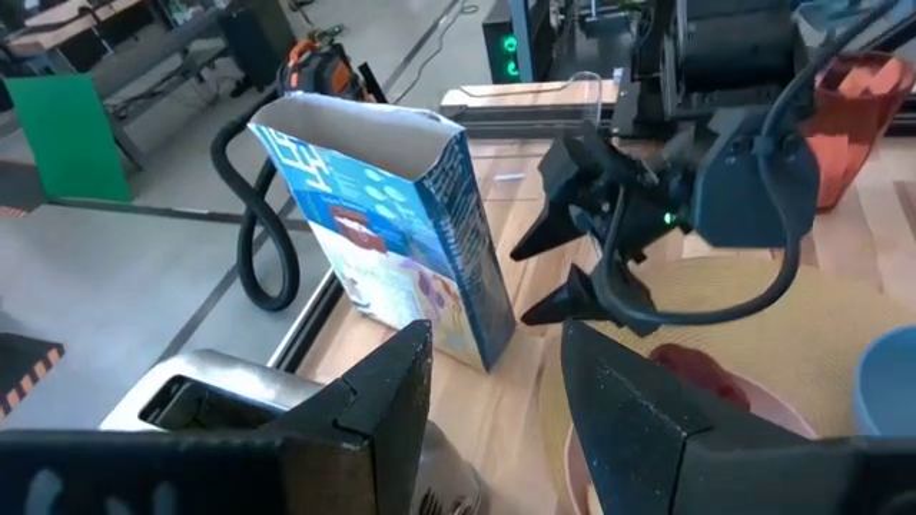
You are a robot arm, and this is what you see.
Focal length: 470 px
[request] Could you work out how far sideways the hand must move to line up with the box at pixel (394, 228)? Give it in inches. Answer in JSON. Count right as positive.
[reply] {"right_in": -2.6}
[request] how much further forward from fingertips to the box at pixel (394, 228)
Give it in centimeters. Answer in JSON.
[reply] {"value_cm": 27.2}
